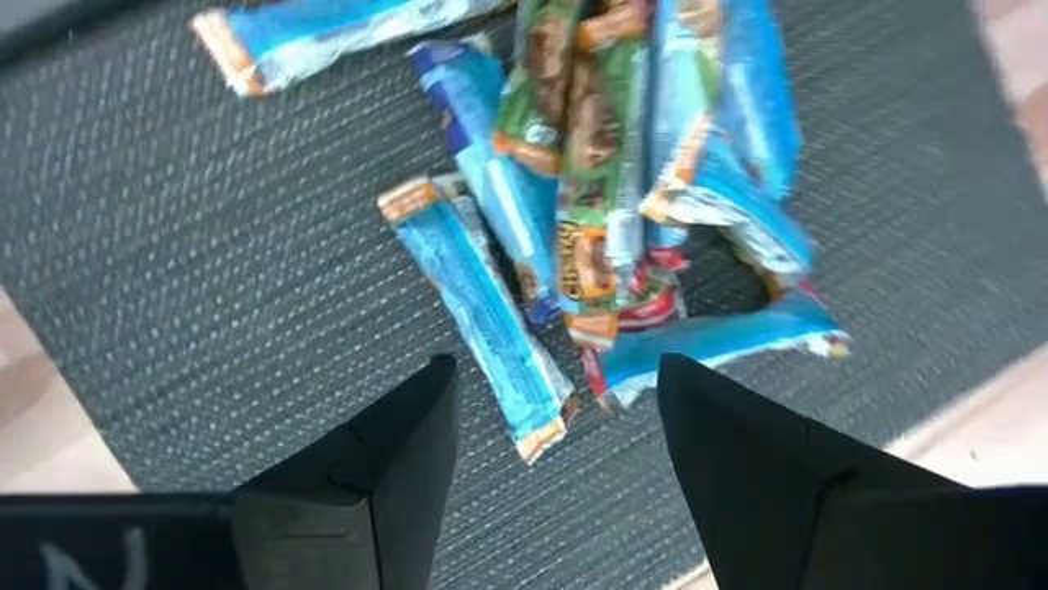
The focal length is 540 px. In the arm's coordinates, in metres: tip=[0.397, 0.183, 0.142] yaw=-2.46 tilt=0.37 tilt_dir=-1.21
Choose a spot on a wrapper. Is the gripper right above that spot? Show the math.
Wrapper: at (431, 215)
Spot straight below the gripper: (511, 331)
Error right in the image ≈ -0.034 m
Error up in the image ≈ 0.050 m
Image right, in the arm's axes = (cos(yaw), sin(yaw)) = (cos(-2.46), sin(-2.46)) = (-0.777, -0.630)
Image up, in the arm's axes = (-sin(yaw), cos(yaw)) = (0.630, -0.777)
Move = error right × image right + error up × image up = -0.034 × (-0.777, -0.630) + 0.050 × (0.630, -0.777) = (0.058, -0.017) m
Goal = tip + move = (0.397, 0.183) + (0.058, -0.017) = (0.455, 0.166) m
Length of the move = √(0.058² + (-0.017)²) = 0.060 m
Lined up (within 0.02 m)? 0.060 ≥ 0.02, so no
